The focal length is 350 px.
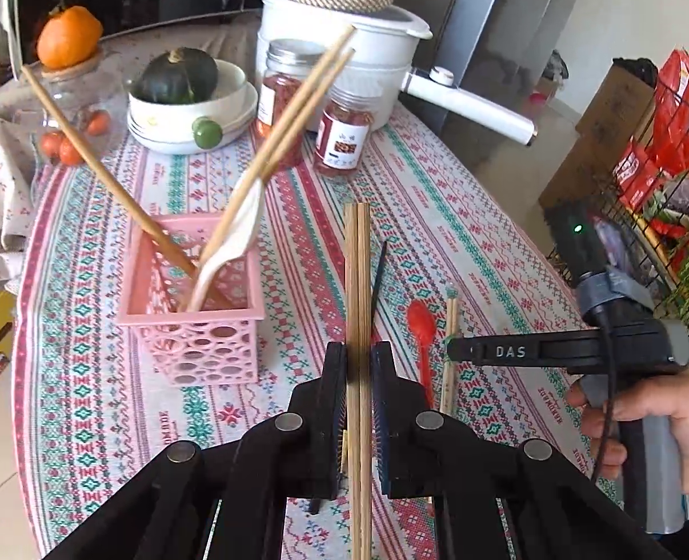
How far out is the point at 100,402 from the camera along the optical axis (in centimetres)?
20.5

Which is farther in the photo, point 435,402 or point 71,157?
point 71,157

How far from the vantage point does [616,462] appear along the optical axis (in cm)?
14.2

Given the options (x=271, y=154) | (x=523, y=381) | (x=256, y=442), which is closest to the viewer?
(x=256, y=442)

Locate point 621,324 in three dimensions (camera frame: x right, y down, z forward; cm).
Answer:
(14.9, 2.7, 14.6)

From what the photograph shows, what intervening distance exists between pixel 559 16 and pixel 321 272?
48.03 inches

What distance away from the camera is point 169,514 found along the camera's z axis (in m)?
0.050

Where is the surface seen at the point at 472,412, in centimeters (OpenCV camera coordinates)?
(10.5, 11.2, 26.5)

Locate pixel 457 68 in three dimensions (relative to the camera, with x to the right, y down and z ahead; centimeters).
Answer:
(20.5, -38.9, 53.7)

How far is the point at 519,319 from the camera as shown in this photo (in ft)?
1.115

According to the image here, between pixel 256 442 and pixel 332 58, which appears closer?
pixel 256 442

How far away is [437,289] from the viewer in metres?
0.344

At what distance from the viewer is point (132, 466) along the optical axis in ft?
0.611

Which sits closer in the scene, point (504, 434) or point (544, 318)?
point (504, 434)

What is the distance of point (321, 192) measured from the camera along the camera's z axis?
395 mm

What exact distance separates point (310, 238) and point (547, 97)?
9.028 ft

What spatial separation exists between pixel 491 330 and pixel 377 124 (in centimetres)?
33.7

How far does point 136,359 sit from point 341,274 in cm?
19.9

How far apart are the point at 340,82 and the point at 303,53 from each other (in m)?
0.052

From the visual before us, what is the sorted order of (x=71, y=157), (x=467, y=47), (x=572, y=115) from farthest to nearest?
(x=572, y=115), (x=467, y=47), (x=71, y=157)

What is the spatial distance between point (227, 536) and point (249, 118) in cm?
44.0

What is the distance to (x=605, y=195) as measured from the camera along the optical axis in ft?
1.312

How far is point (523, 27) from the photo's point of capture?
1.937 ft
